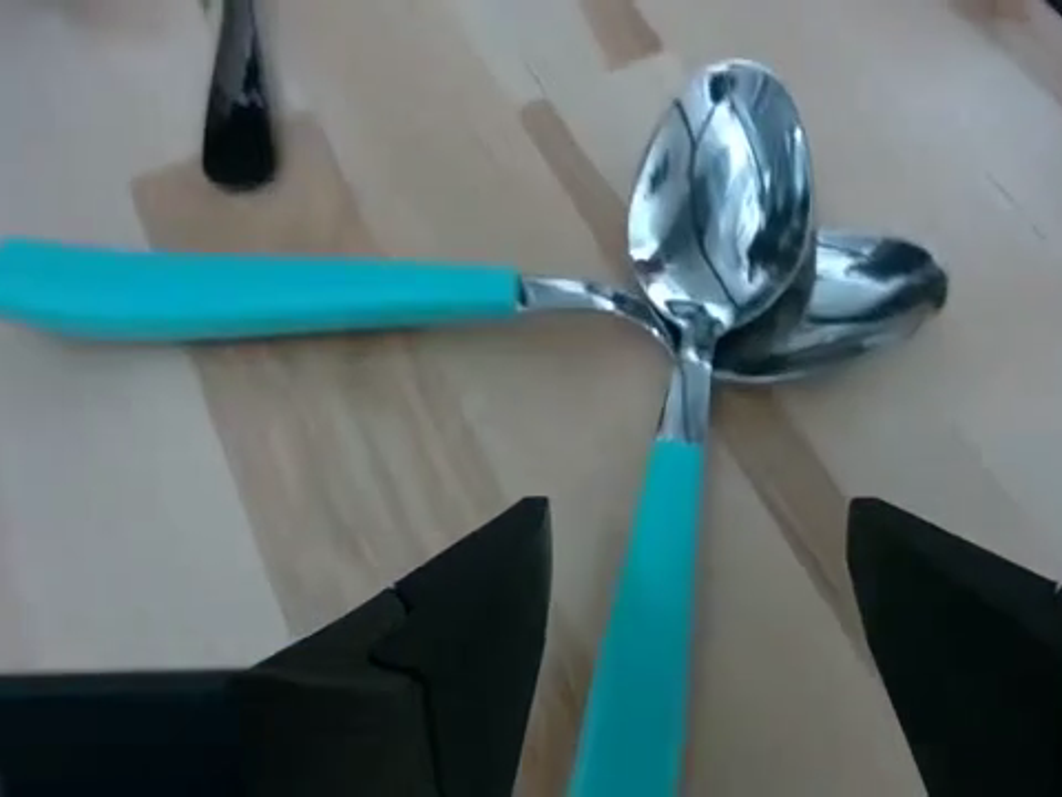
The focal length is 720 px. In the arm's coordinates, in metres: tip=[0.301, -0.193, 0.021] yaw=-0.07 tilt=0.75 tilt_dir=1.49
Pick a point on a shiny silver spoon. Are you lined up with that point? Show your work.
Shiny silver spoon: pixel (724, 191)
Spot straight below the gripper: (693, 551)
Offset right in the picture ≈ 0.007 m
Offset up in the picture ≈ 0.068 m
Picture right, in the arm's axes = (cos(yaw), sin(yaw)) = (cos(-0.07), sin(-0.07)) = (0.998, -0.070)
Picture up, in the arm's axes = (-sin(yaw), cos(yaw)) = (0.070, 0.998)
Move = offset right × picture right + offset up × picture up = 0.007 × (0.998, -0.070) + 0.068 × (0.070, 0.998) = (0.012, 0.067) m
Goal = tip + move = (0.301, -0.193) + (0.012, 0.067) = (0.313, -0.126) m
Distance to move = √(0.012² + 0.067²) = 0.068 m
Lined up (within 0.02 m)? 0.068 ≥ 0.02, so no
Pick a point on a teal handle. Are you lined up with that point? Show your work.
Teal handle: pixel (85, 291)
Spot straight below the gripper: (693, 551)
Offset right in the picture ≈ -0.120 m
Offset up in the picture ≈ 0.053 m
Picture right, in the arm's axes = (cos(yaw), sin(yaw)) = (cos(-0.07), sin(-0.07)) = (0.998, -0.070)
Picture up, in the arm's axes = (-sin(yaw), cos(yaw)) = (0.070, 0.998)
Move = offset right × picture right + offset up × picture up = -0.120 × (0.998, -0.070) + 0.053 × (0.070, 0.998) = (-0.116, 0.061) m
Goal = tip + move = (0.301, -0.193) + (-0.116, 0.061) = (0.185, -0.132) m
Distance to move = √((-0.116)² + 0.061²) = 0.131 m
Lined up (within 0.02 m)? 0.131 ≥ 0.02, so no
